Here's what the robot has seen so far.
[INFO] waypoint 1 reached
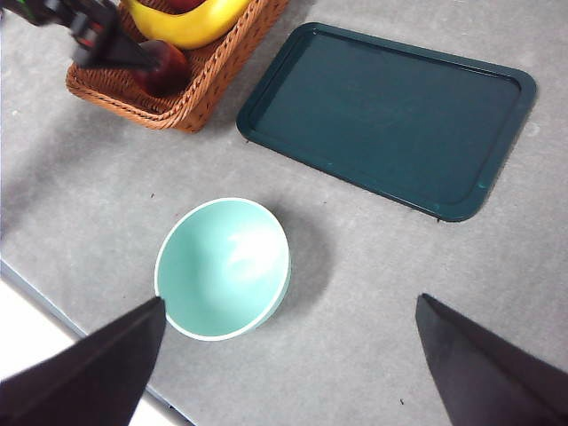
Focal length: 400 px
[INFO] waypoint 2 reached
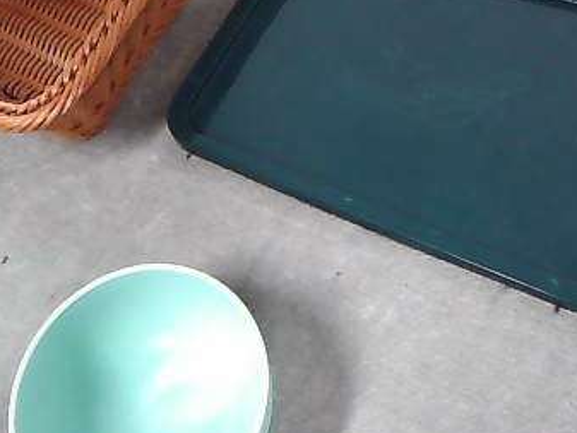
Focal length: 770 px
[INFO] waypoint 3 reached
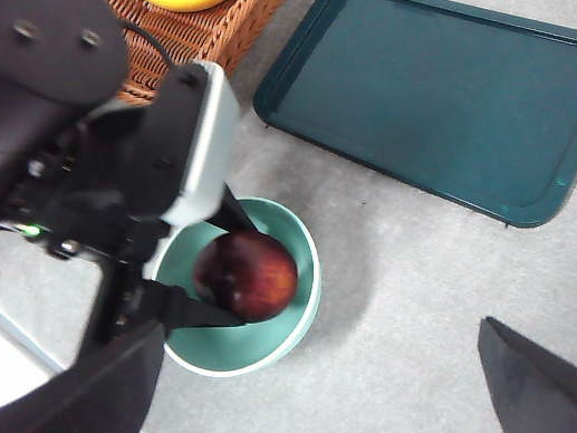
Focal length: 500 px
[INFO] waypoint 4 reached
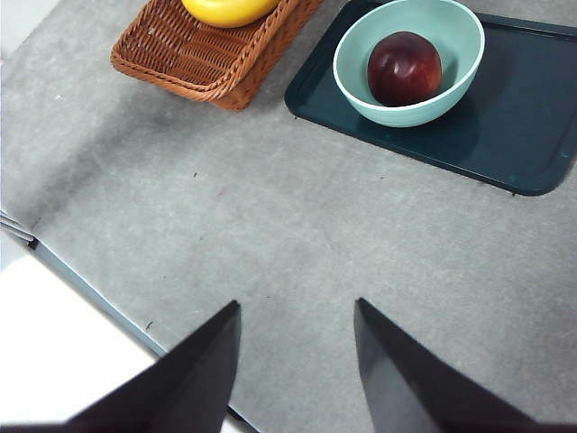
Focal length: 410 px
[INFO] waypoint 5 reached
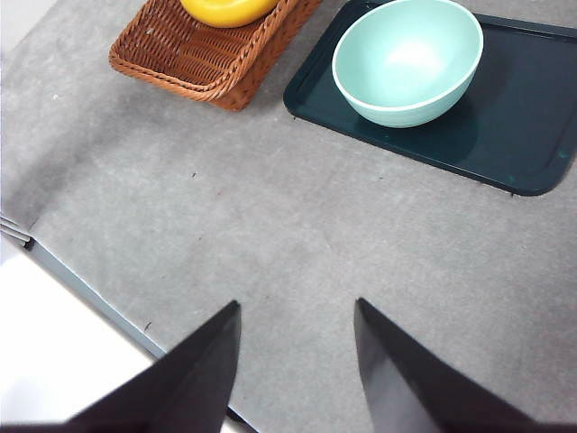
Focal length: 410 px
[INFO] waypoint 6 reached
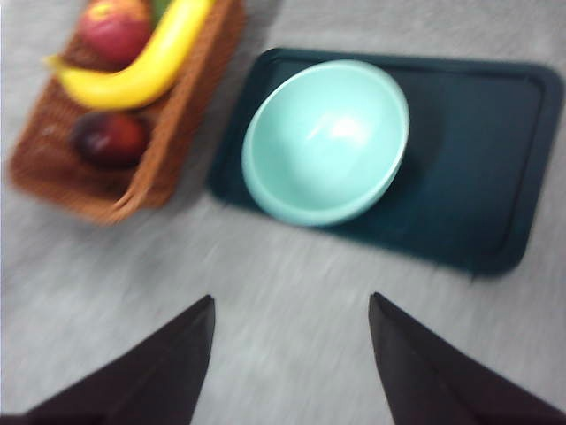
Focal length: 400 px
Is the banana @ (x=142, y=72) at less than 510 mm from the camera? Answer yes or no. Yes.
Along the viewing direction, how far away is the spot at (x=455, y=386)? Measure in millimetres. 73 mm.
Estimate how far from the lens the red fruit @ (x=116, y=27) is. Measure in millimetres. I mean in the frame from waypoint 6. 398 mm.
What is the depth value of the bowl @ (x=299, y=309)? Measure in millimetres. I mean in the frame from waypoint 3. 348 mm.
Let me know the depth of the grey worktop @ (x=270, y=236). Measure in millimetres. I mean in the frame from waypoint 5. 370 mm.
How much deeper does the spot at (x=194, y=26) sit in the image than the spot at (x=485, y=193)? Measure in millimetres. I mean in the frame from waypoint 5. 196 mm.
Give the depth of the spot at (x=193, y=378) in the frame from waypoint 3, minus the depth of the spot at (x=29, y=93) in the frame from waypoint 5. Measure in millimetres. -229 mm.
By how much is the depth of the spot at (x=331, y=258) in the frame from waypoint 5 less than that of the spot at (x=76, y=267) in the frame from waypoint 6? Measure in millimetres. 72 mm.
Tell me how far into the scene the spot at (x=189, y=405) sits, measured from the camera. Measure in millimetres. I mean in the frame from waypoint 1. 348 mm.
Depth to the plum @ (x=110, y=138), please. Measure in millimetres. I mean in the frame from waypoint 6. 371 mm.
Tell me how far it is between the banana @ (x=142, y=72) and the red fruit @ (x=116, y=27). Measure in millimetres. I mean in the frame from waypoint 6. 56 mm.
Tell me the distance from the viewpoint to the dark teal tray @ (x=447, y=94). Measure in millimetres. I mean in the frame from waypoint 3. 391 mm.
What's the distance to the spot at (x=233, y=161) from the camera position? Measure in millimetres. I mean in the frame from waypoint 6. 381 mm.
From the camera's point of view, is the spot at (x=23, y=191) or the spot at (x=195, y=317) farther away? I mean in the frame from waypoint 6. The spot at (x=23, y=191).
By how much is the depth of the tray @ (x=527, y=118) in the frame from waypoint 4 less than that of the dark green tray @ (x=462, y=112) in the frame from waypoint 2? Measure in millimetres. 71 mm.
